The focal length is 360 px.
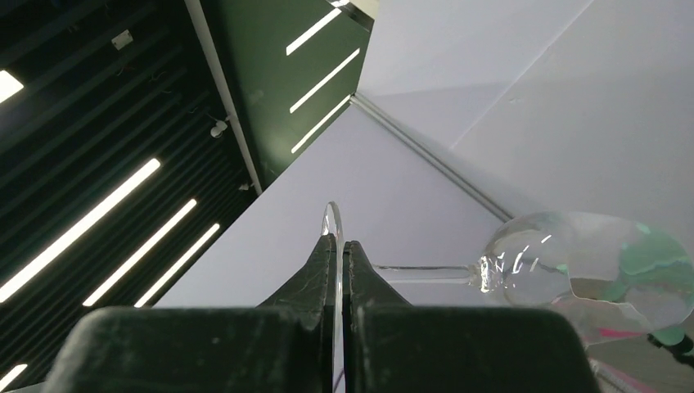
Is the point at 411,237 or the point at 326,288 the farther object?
the point at 411,237

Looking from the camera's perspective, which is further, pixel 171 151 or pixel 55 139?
pixel 171 151

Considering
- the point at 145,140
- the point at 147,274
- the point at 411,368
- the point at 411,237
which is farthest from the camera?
the point at 147,274

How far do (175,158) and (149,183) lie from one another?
0.708 feet

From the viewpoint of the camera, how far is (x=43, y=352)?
7.260 feet

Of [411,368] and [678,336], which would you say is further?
[678,336]

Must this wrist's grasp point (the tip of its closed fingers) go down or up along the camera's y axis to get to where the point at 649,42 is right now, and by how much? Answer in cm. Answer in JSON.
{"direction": "up", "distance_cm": 24.7}

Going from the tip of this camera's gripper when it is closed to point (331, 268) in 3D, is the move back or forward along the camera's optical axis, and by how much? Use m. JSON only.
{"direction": "back", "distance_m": 0.050}

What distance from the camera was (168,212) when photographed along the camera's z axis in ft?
8.015

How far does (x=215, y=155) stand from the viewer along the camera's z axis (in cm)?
250.5

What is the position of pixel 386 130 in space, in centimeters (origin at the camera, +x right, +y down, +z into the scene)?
(11.7, -20.9, 110.3)

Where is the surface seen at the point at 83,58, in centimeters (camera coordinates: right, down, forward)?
(-101.3, -53.1, 133.7)

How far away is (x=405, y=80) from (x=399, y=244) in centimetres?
44.8

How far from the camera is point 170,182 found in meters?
2.291

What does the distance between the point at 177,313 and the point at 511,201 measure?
109.9 cm

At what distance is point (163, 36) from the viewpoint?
1572 mm

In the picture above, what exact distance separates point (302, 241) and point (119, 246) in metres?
1.850

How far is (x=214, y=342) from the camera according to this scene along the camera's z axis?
0.106 feet

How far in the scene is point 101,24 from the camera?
1349 mm

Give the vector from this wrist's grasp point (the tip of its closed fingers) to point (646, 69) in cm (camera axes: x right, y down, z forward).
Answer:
(46.7, -21.7, 39.6)

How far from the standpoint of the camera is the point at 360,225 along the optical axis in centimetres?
100.5

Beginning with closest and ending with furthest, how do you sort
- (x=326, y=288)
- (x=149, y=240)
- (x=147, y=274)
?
(x=326, y=288) < (x=149, y=240) < (x=147, y=274)

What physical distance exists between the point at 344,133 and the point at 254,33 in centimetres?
92.8

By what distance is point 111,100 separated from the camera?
5.071ft

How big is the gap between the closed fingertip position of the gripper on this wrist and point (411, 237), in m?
0.890

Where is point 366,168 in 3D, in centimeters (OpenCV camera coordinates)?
(5.1, -8.7, 105.6)

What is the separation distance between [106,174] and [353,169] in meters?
1.520
